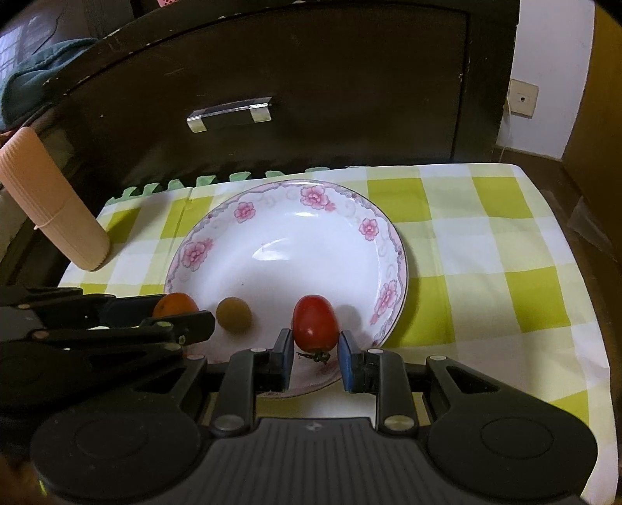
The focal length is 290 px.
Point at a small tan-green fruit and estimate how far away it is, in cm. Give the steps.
Pixel: (233, 315)
Opposite edges: (220, 301), (248, 329)
Span in pixels = √((248 − 220)² + (329 − 301)²) = 40 px
Physical span ≈ 2.8 cm
Distance from the camera = focal length × physical span / span in pixels = 290 × 2.8 / 40 = 20.3 cm
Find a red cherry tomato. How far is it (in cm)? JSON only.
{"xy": [313, 328], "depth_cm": 13.6}
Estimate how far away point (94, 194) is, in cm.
36.0
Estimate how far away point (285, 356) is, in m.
0.107
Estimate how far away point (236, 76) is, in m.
0.224
